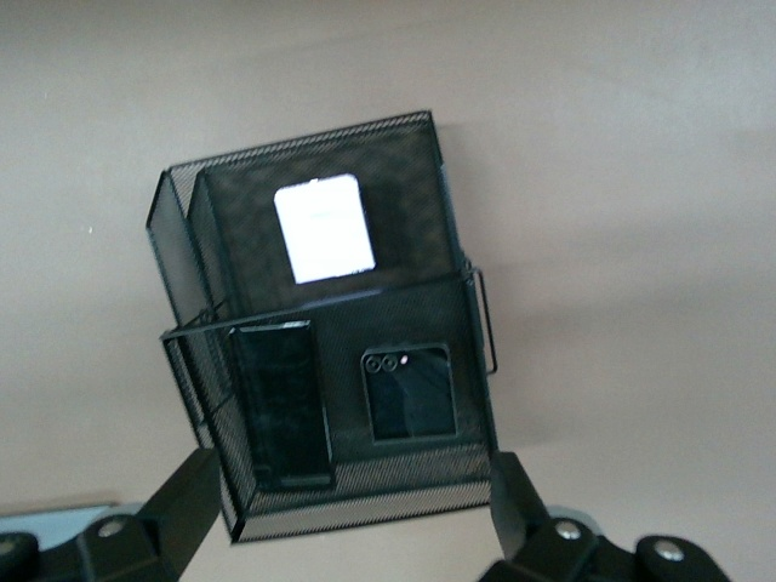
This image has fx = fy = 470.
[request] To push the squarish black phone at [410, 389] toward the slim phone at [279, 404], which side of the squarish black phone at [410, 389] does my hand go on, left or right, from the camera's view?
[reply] right
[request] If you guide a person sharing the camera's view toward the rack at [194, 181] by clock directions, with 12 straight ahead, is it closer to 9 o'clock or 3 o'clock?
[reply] 9 o'clock
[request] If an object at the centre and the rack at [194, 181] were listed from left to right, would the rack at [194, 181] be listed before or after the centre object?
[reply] before
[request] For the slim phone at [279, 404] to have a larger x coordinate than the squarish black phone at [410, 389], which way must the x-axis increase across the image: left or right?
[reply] left
